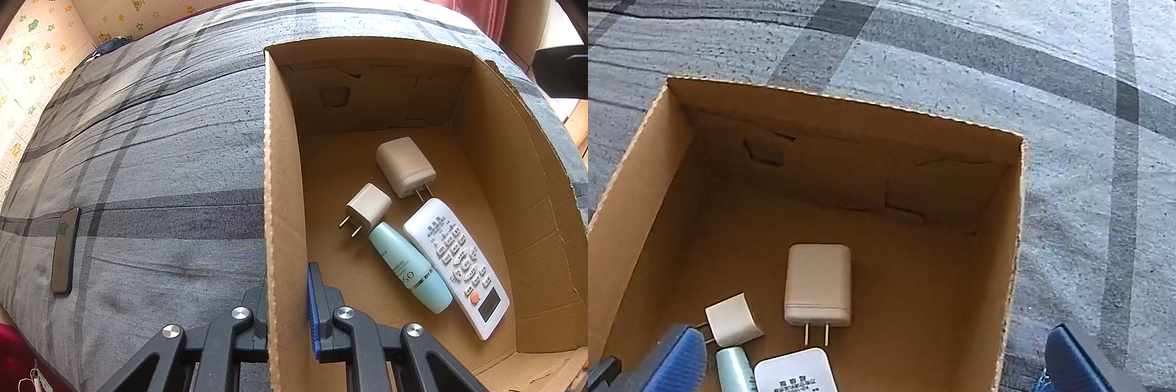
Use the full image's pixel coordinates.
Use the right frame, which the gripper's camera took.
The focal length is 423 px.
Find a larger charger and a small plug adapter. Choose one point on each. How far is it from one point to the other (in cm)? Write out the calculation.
Larger charger: at (817, 285), depth: about 26.1 cm
Small plug adapter: at (733, 319), depth: about 25.1 cm
Difference across the image: about 5.8 cm
Depth difference = 26.1 - 25.1 = 1.0 cm
Total distance = sqrt(difference across the image^2 + depth difference^2) = sqrt(5.8^2 + 1.0^2) = 5.9 cm
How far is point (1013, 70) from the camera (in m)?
0.382
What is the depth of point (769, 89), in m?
0.223
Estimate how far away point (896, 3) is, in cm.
41.9
